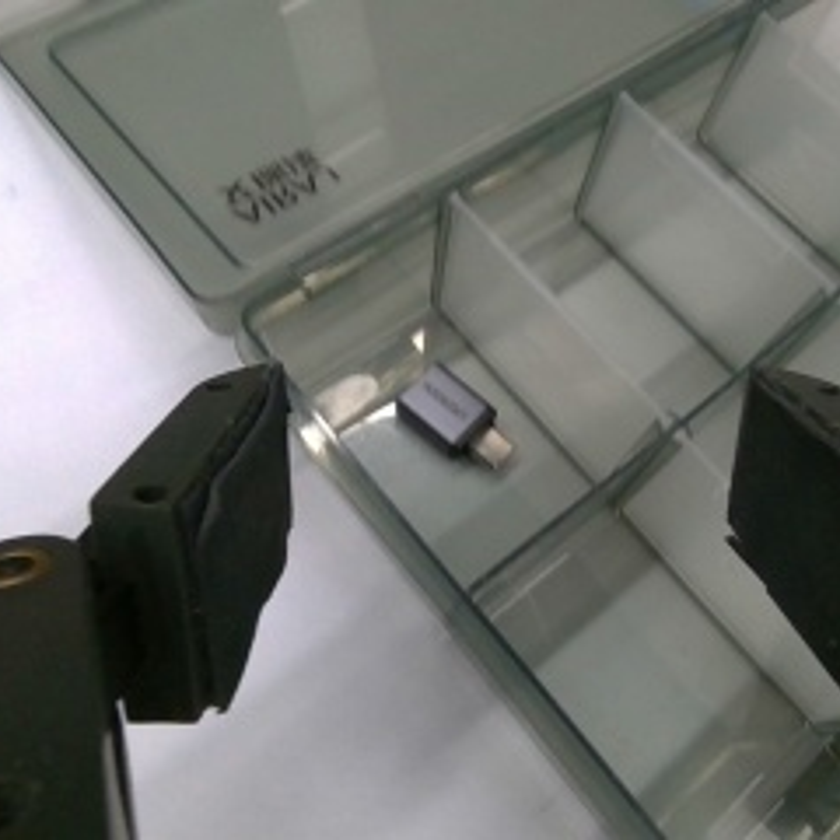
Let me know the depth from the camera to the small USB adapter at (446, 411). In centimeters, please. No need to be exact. 17 centimeters, roughly.
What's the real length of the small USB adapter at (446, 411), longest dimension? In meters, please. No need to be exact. 0.03 meters.
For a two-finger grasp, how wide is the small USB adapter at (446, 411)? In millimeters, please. The small USB adapter at (446, 411): about 14 millimeters.
